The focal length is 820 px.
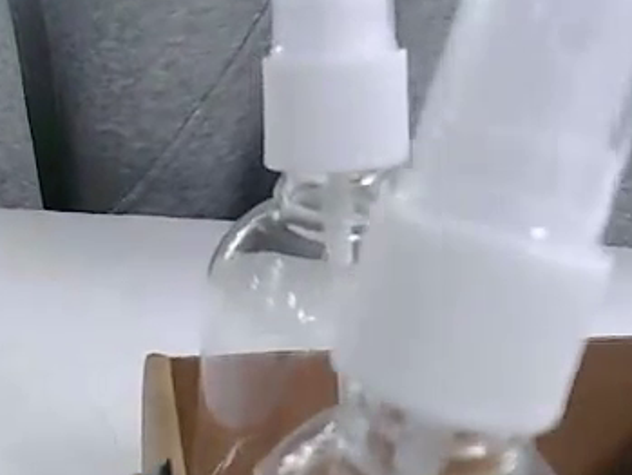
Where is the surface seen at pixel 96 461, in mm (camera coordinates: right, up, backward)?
(-61, -62, -219)

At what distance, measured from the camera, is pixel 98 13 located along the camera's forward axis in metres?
0.346

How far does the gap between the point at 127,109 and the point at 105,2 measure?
45mm

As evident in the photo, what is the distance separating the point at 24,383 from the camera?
0.799ft

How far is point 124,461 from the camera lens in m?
0.220

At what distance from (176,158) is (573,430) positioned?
0.214 metres

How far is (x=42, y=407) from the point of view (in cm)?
23.5

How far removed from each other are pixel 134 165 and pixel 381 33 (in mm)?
257

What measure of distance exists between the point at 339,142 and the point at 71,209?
0.957ft

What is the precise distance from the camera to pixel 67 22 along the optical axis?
1.167 feet

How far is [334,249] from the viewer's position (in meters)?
0.148

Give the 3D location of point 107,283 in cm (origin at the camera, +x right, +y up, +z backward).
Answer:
(-7.8, -1.7, -30.1)

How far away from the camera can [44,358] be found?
257mm

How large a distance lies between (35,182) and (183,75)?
9.1 centimetres

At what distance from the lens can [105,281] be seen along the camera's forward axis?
30.2cm

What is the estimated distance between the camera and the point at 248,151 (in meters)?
0.364

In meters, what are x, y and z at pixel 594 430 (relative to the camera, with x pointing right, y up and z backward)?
(0.075, -0.052, -0.224)
